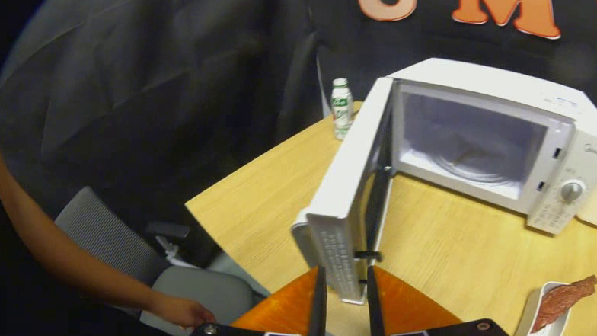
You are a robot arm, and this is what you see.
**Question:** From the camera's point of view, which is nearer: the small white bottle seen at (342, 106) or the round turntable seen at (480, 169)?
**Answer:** round turntable

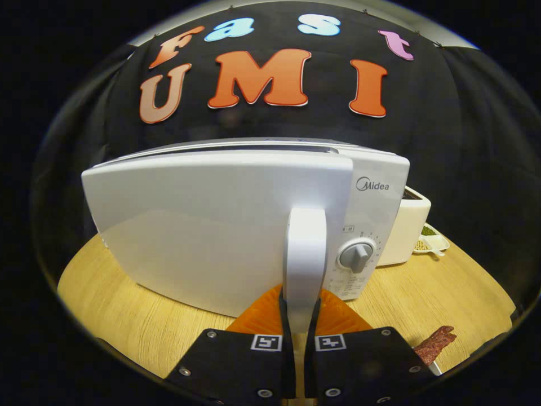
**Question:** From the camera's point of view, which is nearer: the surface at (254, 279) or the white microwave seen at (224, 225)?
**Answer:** white microwave seen at (224, 225)

